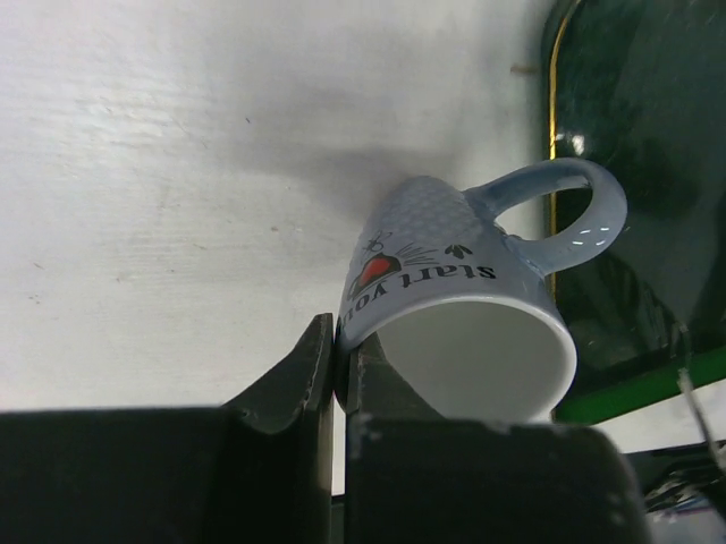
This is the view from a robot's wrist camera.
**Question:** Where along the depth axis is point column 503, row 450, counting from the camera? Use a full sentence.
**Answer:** Point column 503, row 450 lies at roughly 31 millimetres from the camera.

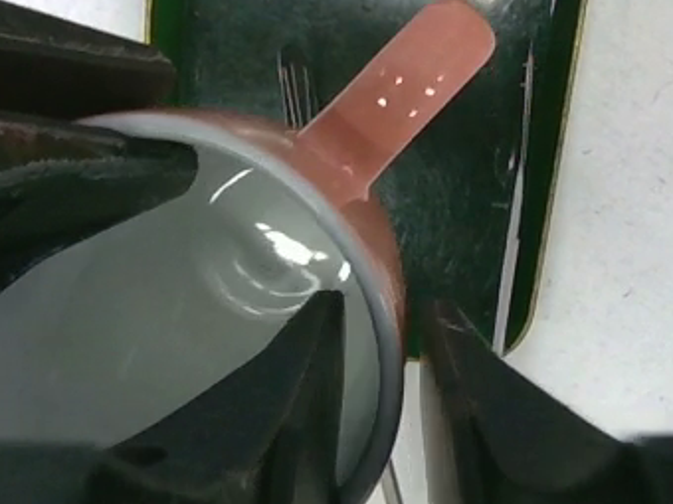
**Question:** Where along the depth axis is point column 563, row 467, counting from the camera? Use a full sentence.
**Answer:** Point column 563, row 467 lies at roughly 72 millimetres from the camera.

